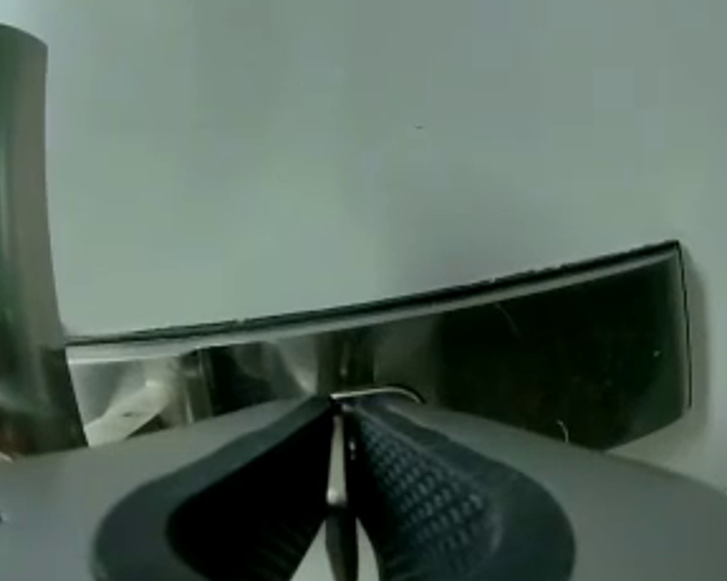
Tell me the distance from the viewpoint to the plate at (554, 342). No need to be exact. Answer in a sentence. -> That's 5 inches.
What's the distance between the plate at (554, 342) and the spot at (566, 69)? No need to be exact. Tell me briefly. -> Around 4 inches.
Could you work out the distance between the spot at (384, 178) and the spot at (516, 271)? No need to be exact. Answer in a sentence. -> That's roughly 2 inches.
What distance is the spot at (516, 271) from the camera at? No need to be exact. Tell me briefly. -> Roughly 5 inches from the viewpoint.
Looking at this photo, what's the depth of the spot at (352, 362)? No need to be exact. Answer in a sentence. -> It's 5 inches away.
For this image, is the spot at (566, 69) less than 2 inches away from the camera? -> No
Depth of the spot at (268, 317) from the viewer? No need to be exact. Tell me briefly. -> 5 inches, roughly.
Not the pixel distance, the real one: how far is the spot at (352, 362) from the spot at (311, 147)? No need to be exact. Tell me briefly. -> Just about 3 inches.
